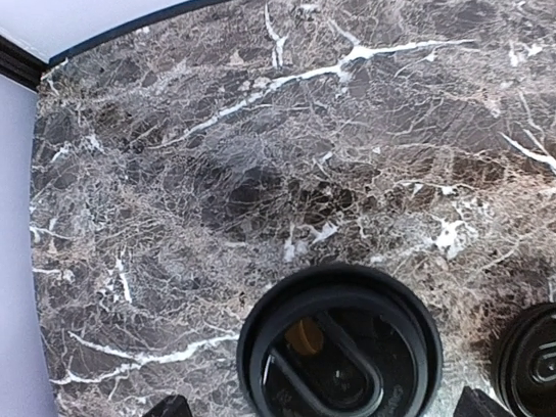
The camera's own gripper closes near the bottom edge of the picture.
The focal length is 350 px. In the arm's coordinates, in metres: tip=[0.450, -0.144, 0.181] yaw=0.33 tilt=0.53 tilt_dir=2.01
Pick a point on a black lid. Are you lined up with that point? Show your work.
Black lid: at (551, 364)
Spot straight below the gripper: (330, 378)
Error right in the image ≈ 0.155 m
Error up in the image ≈ -0.033 m, ignoring height (the point only appears above the landing spot because of the viewpoint)
Image right, in the arm's axes = (cos(yaw), sin(yaw)) = (cos(0.33), sin(0.33)) = (0.946, 0.324)
Image up, in the arm's axes = (-sin(yaw), cos(yaw)) = (-0.324, 0.946)
Move = error right × image right + error up × image up = 0.155 × (0.946, 0.324) + (-0.033) × (-0.324, 0.946) = (0.157, 0.019) m
New position = tip + move = (0.450, -0.144) + (0.157, 0.019) = (0.607, -0.125) m
Length of the move = √(0.157² + 0.019²) = 0.158 m
Lined up (within 0.02 m)? 0.158 ≥ 0.02, so no
